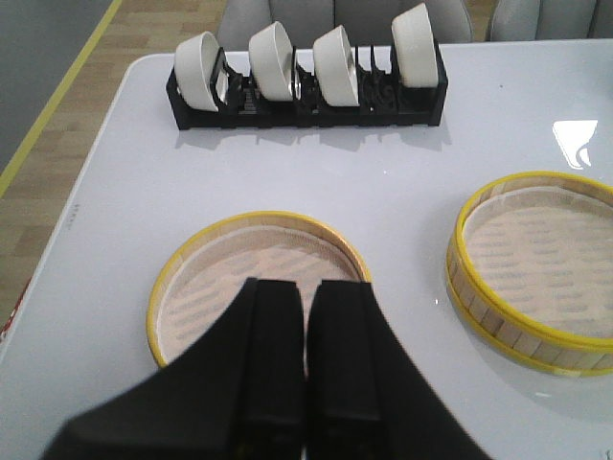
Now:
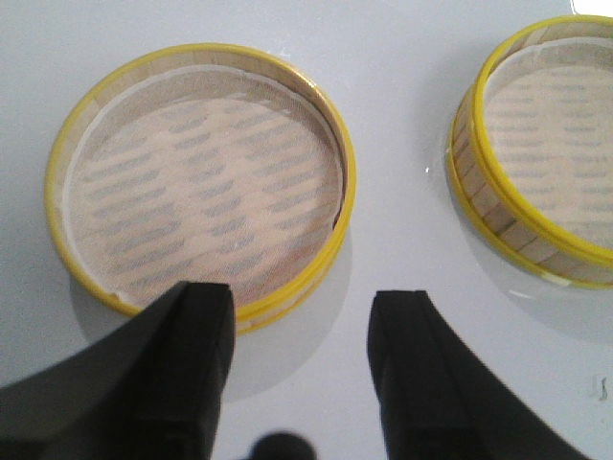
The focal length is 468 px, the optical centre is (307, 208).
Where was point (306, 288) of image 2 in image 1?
hidden
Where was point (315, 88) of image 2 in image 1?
[337, 234]
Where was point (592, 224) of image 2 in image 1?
[569, 323]
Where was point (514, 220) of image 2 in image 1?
[502, 321]
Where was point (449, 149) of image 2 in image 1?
[447, 276]
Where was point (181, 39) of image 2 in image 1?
[237, 211]
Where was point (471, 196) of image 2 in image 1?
[468, 307]
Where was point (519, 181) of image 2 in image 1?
[504, 293]
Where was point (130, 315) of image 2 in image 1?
hidden
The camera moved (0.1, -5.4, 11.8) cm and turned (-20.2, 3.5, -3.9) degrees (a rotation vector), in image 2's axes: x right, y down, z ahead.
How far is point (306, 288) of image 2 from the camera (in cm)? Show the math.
Match in image 1: hidden, so can't triangulate
Depth ≈ 33.3 cm
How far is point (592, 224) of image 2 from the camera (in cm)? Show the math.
Match in image 1: (569, 323)
Lens distortion: small
Without the rotation = (569, 323) rotated by (20.2, -3.5, 3.9) degrees = (523, 170)
Parallax in x = 523 - 592 = -69 px
Pixels from centre = 523 - 307 = 216 px
Depth = (focal length · move right - pixels from centre · move ahead) / parallax = (468 · 0.1 - 216 · 11.8) / (-69) = (46.8 - 2548.8) / (-69) = -2502 / (-69) = 36.3 cm
